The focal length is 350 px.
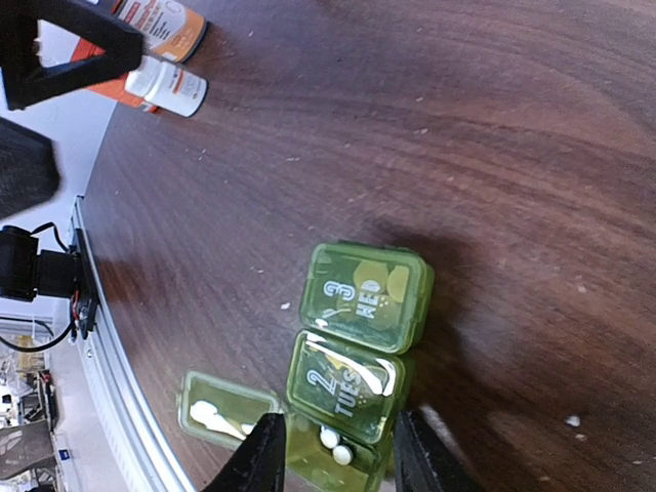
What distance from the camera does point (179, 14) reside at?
247 mm

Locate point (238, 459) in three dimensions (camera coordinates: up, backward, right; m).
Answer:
(-0.050, -0.068, -0.022)

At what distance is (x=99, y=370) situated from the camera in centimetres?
30.3

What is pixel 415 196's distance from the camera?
122 millimetres

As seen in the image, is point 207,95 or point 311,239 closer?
point 311,239

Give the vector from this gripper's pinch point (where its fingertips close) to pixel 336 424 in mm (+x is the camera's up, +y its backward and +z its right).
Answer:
(-1, -5, 0)

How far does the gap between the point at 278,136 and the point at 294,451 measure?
146 mm

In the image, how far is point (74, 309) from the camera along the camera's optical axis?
14.44 inches

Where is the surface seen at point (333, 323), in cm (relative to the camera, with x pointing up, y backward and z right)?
(-2.4, -10.4, 0.0)

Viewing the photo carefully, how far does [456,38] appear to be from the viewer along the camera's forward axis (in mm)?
119

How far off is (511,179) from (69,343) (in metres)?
0.605

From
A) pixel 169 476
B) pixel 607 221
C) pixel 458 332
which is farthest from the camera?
pixel 169 476

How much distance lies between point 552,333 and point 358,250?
0.065 metres

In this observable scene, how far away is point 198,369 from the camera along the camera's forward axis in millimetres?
188

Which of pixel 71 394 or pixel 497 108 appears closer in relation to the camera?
pixel 497 108

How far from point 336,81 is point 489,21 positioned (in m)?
0.077

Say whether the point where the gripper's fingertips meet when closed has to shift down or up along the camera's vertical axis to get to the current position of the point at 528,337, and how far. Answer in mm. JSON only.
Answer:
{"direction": "up", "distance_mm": 26}

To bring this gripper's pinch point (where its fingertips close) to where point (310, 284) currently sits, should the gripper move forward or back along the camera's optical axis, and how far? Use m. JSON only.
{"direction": "forward", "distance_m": 0.019}

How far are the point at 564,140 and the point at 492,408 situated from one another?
0.287ft

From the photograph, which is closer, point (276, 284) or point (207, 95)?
point (276, 284)

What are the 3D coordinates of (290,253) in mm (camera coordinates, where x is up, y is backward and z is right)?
(-4, -155, -19)

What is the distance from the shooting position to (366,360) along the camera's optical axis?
0.315ft

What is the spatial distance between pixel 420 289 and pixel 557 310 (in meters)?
0.043

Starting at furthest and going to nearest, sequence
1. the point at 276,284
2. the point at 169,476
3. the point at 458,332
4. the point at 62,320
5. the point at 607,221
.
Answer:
the point at 62,320 → the point at 169,476 → the point at 276,284 → the point at 458,332 → the point at 607,221

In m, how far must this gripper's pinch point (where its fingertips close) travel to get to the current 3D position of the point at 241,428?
0.040

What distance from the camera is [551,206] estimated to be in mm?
92

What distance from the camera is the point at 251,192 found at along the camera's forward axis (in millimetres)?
180
